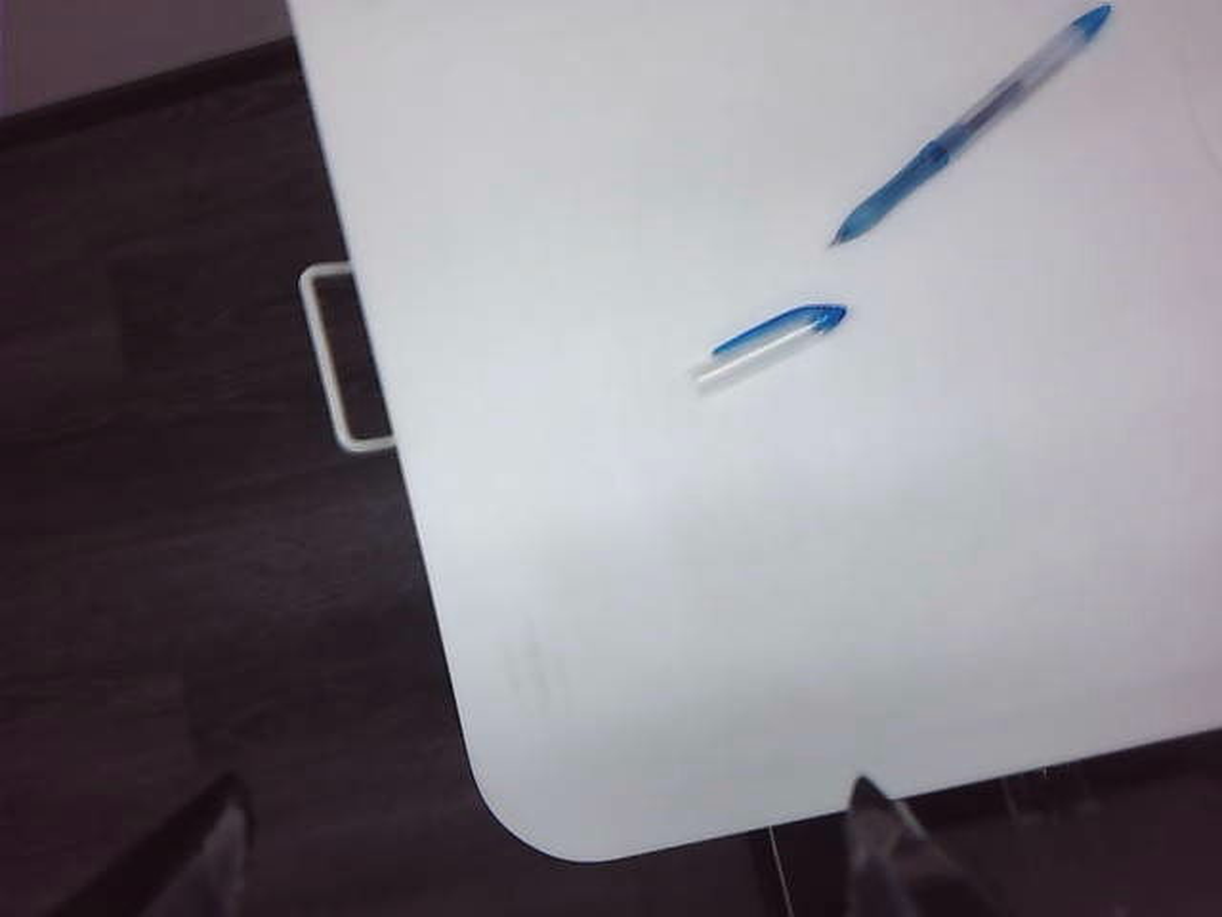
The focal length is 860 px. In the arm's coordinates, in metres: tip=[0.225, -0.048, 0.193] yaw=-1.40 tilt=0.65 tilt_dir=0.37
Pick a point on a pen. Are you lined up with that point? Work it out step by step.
Pen: at (1054, 56)
Going straight down, the gripper lands at: (690, 644)
Gap right in the picture ≈ 0.137 m
Gap up in the picture ≈ 0.231 m
Picture right, in the arm's axes = (cos(yaw), sin(yaw)) = (cos(-1.40), sin(-1.40)) = (0.170, -0.985)
Picture up, in the arm's axes = (-sin(yaw), cos(yaw)) = (0.985, 0.170)
Move = gap right · picture right + gap up · picture up = 0.137 · (0.170, -0.985) + 0.231 · (0.985, 0.170) = (0.251, -0.096) m
Target = tip + move = (0.225, -0.048) + (0.251, -0.096) = (0.476, -0.144) m
Length of the move = √(0.251² + (-0.096)²) = 0.269 m
Lined up (within 0.02 m)? 0.269 ≥ 0.02, so no
